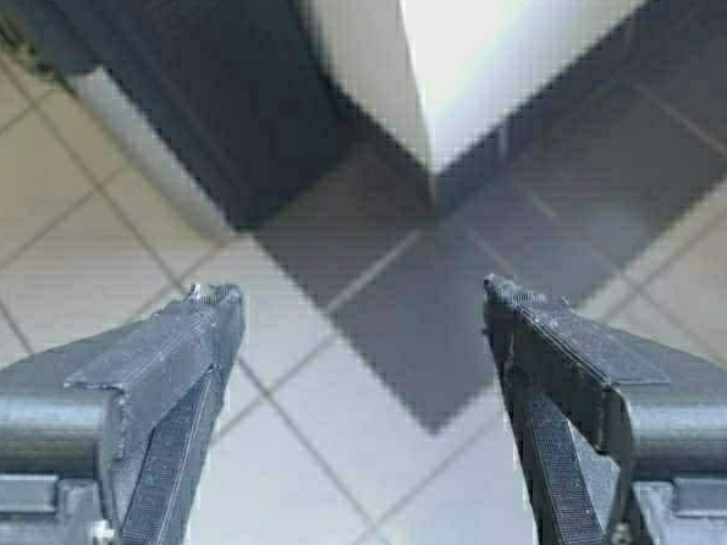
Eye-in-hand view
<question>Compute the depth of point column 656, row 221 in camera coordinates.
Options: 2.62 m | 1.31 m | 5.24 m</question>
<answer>1.31 m</answer>
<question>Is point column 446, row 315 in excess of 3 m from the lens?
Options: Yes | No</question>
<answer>No</answer>
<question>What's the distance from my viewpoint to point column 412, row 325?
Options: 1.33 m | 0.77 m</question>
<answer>1.33 m</answer>
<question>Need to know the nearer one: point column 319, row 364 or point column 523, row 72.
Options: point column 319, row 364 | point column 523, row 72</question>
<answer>point column 523, row 72</answer>
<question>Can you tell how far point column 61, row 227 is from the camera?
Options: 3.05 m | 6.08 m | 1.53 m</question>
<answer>1.53 m</answer>
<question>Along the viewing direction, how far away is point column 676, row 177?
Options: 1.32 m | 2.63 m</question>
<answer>1.32 m</answer>
